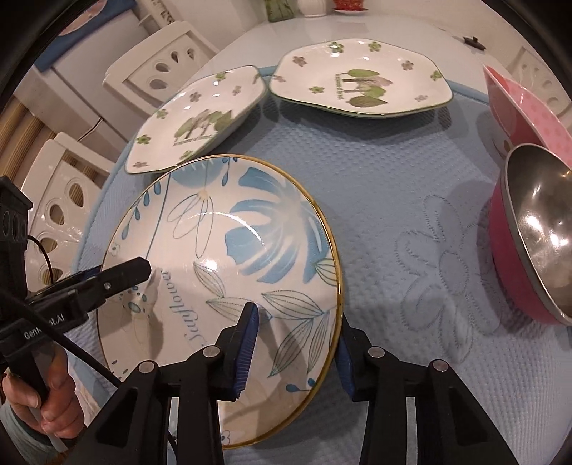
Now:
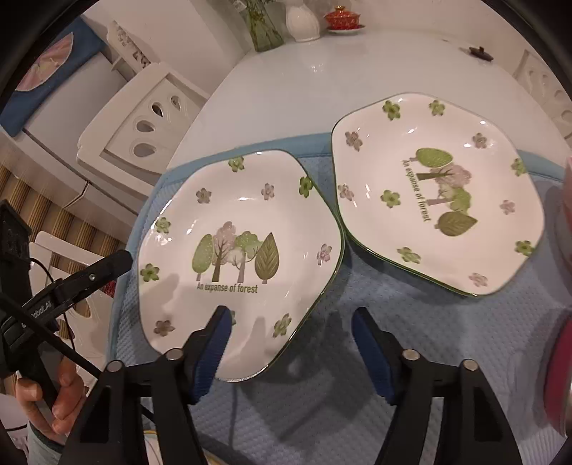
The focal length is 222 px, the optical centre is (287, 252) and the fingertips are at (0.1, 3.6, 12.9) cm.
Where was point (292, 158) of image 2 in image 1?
[256, 69]
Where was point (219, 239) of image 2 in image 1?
[197, 118]
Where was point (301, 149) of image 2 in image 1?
[268, 71]
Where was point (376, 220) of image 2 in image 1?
[298, 93]
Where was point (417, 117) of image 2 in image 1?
[357, 51]
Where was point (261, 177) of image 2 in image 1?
[234, 82]
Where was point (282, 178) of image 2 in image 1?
[247, 81]
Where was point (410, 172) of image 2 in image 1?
[338, 78]
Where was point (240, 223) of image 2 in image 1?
[214, 107]
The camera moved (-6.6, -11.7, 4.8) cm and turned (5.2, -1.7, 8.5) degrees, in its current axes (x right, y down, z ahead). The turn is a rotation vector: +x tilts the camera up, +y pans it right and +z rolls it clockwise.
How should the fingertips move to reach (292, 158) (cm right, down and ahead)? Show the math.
Match in image 1: (256, 69)
Lens distortion: too large to triangulate
Depth by eye ≈ 16.2 cm
Right of the camera ≈ 0.4 cm
Down from the camera ≈ -7.4 cm
From the fingertips = (right, down, depth) − fingertips = (0.4, -7.4, 16.2) − (0.1, 3.6, 12.9) = (0.3, -11.0, 3.3) cm
Between the fingers? no
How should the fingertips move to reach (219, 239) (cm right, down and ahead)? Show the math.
Match in image 1: (197, 118)
Lens distortion: too large to triangulate
Depth by eye ≈ 19.3 cm
Right of the camera ≈ -6.1 cm
Down from the camera ≈ -1.2 cm
From the fingertips = (right, down, depth) − fingertips = (-6.1, -1.2, 19.3) − (0.1, 3.6, 12.9) = (-6.2, -4.8, 6.4) cm
Between the fingers? no
